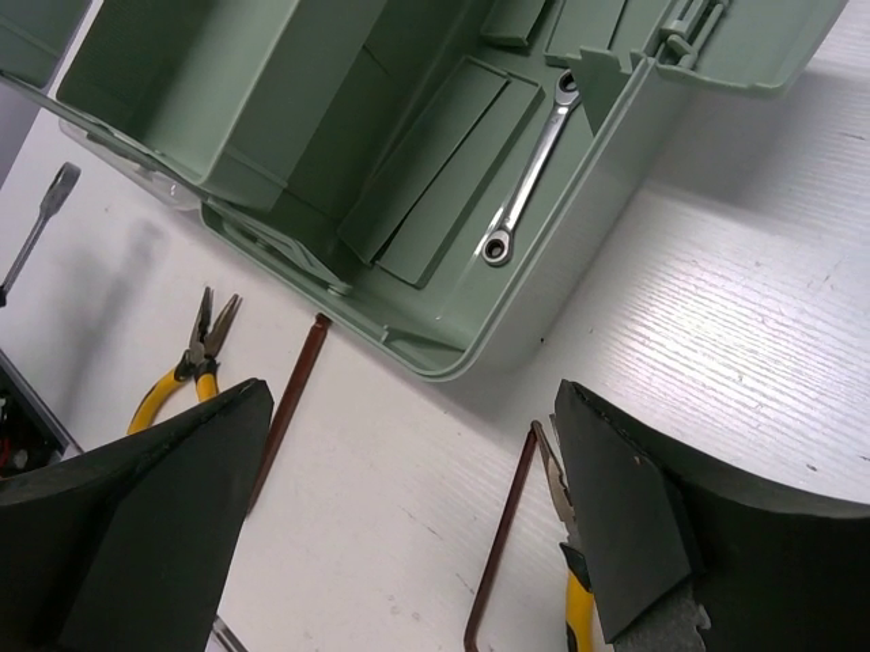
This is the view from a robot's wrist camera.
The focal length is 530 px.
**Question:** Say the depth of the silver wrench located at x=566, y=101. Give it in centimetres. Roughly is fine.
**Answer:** 34 cm

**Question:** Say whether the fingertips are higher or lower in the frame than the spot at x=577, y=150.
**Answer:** lower

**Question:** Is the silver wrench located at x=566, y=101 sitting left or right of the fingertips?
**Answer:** right

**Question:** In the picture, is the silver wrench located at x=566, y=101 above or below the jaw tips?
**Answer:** above

